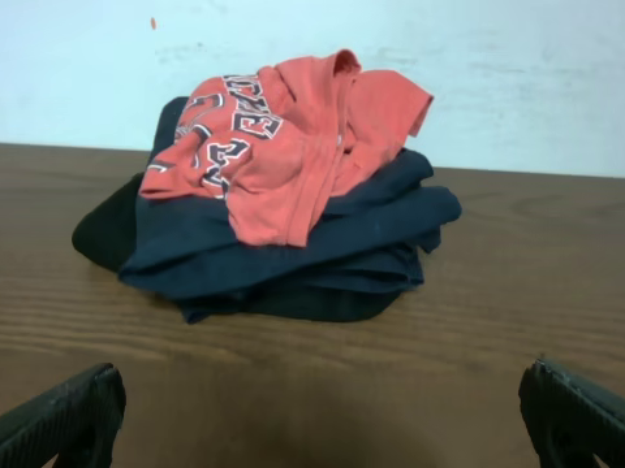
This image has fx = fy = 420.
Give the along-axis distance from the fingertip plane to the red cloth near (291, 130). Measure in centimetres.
About 29.8 cm.
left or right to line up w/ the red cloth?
Left.
